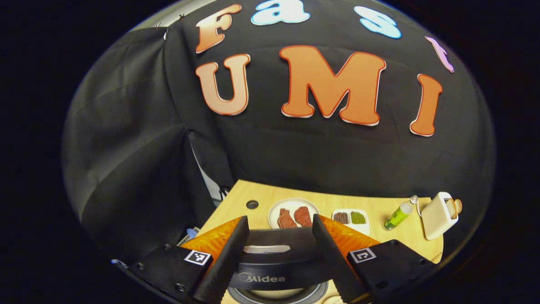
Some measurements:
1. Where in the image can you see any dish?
<351, 218>
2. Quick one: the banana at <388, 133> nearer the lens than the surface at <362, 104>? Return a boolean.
I'd need a view that shows the banana, and this one doesn't.
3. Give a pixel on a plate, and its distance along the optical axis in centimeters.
<277, 208>, 57.8 cm
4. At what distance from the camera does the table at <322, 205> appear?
57.4 cm.
